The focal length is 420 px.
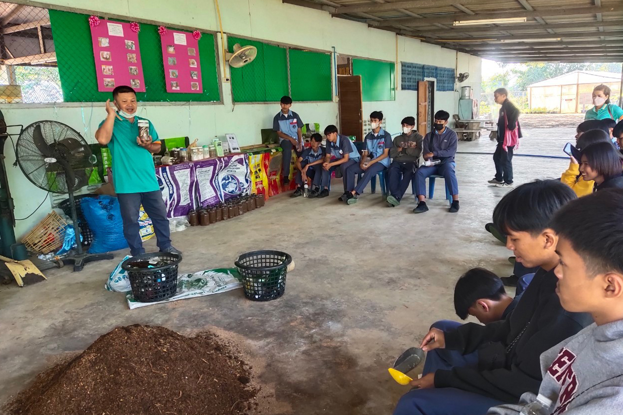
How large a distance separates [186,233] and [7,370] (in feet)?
8.32

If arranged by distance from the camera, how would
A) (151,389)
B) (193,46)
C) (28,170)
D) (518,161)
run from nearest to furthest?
1. (151,389)
2. (28,170)
3. (193,46)
4. (518,161)

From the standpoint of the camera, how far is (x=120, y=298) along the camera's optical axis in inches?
119

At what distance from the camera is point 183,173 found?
4949mm

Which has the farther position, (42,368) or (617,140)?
(617,140)

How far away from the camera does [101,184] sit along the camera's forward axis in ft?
14.9

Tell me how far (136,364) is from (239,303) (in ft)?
3.64

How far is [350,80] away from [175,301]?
6720 mm

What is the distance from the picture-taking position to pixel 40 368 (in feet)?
7.25

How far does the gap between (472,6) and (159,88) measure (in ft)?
19.3

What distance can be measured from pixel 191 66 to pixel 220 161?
131cm

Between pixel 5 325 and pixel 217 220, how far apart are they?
101 inches

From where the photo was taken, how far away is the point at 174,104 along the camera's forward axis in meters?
5.33

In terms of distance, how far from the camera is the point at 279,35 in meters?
6.93

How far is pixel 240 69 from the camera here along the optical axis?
20.5 feet

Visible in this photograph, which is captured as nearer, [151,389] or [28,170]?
[151,389]

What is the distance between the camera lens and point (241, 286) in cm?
310

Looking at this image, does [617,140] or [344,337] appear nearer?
[344,337]

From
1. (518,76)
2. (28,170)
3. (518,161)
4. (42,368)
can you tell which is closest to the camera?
(42,368)

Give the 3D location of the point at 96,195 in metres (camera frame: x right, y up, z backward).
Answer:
(-2.19, 0.12, -4.33)

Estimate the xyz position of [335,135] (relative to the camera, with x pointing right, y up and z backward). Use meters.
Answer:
(0.34, 1.03, -6.06)

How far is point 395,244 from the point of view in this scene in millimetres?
3939

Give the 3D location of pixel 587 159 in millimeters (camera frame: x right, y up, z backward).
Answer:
(1693, 297, -2605)
